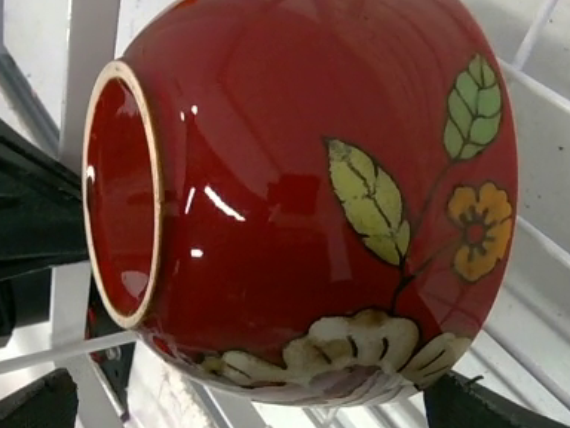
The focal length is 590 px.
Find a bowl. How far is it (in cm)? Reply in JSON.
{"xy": [319, 167], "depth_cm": 9.4}
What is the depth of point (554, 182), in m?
0.164
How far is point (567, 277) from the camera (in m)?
0.167
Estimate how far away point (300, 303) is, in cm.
10.1
